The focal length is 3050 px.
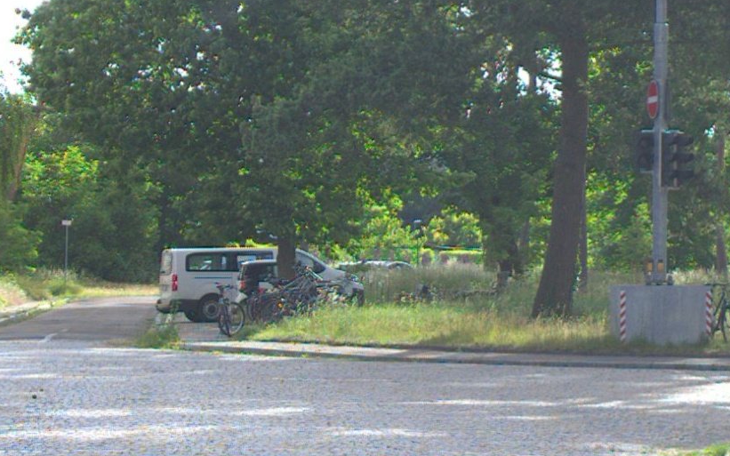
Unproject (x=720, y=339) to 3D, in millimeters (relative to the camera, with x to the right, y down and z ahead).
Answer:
(5511, 1717, 47397)

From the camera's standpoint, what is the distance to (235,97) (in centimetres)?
6584

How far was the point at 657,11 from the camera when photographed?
53.0 metres

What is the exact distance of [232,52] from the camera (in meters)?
65.0

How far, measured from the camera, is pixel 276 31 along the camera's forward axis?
67212 millimetres

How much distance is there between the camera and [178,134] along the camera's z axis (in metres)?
66.5

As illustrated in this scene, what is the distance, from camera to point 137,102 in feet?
223

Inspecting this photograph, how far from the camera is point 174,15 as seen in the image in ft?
215

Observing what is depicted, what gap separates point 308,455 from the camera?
2359 centimetres

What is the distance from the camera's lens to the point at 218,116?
217ft
